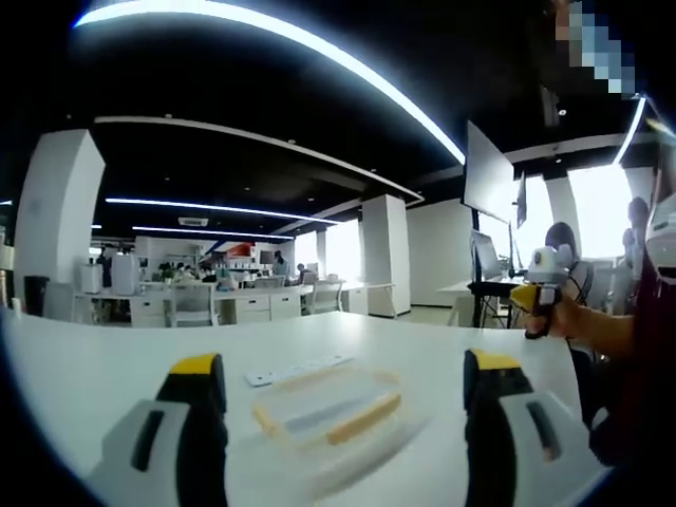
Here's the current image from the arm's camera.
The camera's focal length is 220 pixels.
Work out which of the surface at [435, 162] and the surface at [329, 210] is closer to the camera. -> surface at [435, 162]
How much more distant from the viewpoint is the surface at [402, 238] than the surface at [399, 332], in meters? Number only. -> 4.27
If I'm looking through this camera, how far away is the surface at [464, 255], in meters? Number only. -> 4.81
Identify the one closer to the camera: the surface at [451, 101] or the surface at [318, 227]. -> surface at [451, 101]
